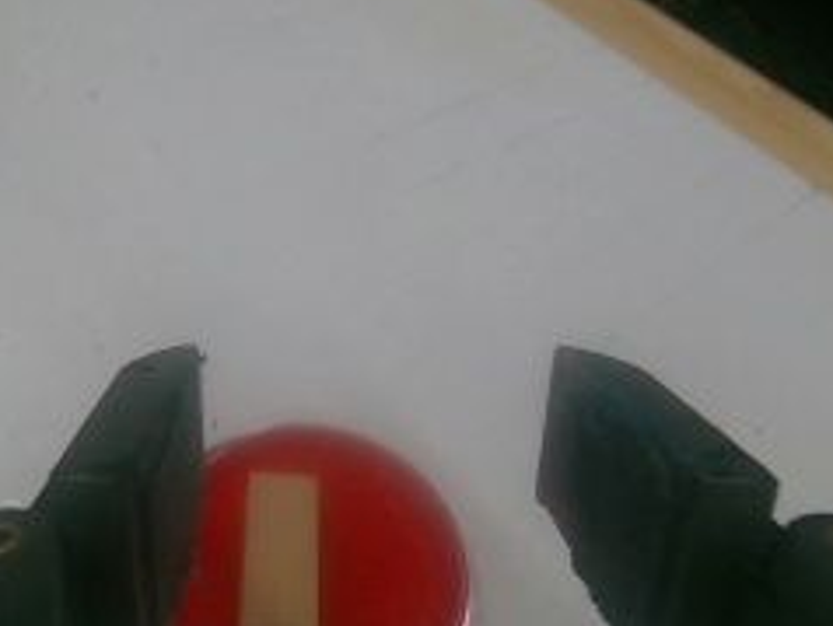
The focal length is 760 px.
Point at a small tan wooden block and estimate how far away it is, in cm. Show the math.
Pixel: (278, 571)
Endpoints: (243, 568), (320, 568)
Apparent size = 320 - 243 = 77 px
Physical size: about 1.6 cm
Distance = focal length * physical size / apparent size = 760 * 1.6 / 77 = 15.8 cm
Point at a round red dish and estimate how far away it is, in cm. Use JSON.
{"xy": [379, 578], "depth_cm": 18.1}
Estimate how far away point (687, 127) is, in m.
0.341
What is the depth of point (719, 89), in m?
0.400
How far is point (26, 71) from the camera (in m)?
0.292
